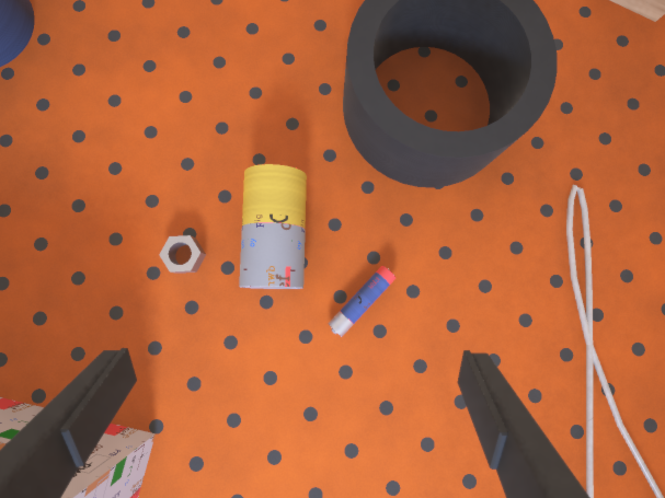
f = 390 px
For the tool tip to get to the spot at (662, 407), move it nineteen centimetres right, ten centimetres down and seven centimetres forward.
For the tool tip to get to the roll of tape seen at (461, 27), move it eight centimetres right, nine centimetres up and seventeen centimetres forward.
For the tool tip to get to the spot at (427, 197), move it six centimetres right, zero centimetres up and fourteen centimetres forward.
